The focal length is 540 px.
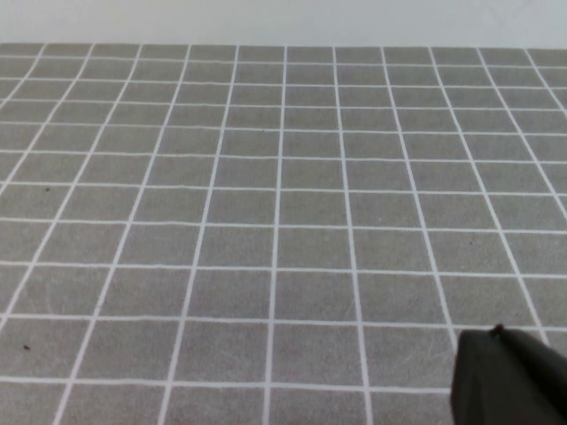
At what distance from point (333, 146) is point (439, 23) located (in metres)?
0.194

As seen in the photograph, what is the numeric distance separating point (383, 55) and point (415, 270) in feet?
0.948

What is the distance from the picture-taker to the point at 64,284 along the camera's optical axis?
0.282m

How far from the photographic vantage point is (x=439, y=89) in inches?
18.52

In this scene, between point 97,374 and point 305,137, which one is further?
point 305,137

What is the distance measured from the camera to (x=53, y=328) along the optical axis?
26.1 cm

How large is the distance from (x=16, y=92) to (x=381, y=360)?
1.176 feet

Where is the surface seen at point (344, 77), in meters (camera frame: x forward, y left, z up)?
(0.484, -0.056, 0.132)

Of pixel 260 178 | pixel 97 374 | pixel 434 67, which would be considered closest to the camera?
pixel 97 374

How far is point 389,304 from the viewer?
0.284 meters

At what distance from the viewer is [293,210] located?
34.0 centimetres

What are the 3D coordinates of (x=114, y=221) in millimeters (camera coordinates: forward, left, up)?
(320, 99, 1)

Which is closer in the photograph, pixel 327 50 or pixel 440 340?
pixel 440 340

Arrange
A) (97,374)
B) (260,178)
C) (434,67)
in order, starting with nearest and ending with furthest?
(97,374) < (260,178) < (434,67)

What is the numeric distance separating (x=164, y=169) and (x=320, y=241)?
0.403 feet

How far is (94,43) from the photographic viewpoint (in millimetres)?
514

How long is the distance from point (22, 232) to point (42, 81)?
20.0cm

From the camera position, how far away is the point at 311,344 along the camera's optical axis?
0.853 feet

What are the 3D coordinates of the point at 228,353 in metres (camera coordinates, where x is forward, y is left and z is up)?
(0.253, 0.025, -0.061)

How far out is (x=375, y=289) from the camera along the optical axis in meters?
0.292

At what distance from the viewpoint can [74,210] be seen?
32.5 cm

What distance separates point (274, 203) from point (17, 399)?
0.180 metres

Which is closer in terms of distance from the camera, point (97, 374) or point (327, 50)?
point (97, 374)
